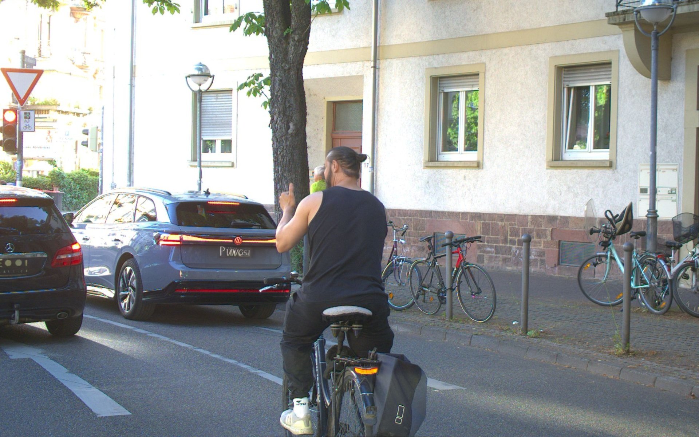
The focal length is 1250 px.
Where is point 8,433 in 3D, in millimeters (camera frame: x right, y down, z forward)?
(-2160, 1389, 7960)

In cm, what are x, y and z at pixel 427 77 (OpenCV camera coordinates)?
(147, -249, 2284)

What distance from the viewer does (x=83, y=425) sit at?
8.17 metres

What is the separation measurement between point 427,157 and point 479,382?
42.0ft

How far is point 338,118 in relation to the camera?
25491 mm

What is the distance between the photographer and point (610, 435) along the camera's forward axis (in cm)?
828

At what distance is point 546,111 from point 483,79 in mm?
1862

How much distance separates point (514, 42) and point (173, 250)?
935 cm

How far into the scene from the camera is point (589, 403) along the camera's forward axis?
30.8 ft

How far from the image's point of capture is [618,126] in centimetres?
2007

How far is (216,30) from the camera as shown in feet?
88.8

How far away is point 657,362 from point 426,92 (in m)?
12.3

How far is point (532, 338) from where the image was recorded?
12913 millimetres

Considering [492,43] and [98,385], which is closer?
[98,385]

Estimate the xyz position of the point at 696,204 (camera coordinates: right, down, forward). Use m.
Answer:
(5.02, -0.13, 17.93)

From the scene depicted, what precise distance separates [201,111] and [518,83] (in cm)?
877

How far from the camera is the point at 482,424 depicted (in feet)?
27.5

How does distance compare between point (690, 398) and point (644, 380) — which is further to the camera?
point (644, 380)

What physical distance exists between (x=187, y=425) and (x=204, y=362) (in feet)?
9.42

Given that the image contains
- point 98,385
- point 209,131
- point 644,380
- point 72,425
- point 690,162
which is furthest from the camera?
point 209,131

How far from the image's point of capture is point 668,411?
362 inches

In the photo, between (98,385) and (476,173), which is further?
(476,173)

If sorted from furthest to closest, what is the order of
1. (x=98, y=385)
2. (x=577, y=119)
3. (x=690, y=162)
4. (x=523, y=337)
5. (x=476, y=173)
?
(x=476, y=173) > (x=577, y=119) > (x=690, y=162) > (x=523, y=337) > (x=98, y=385)
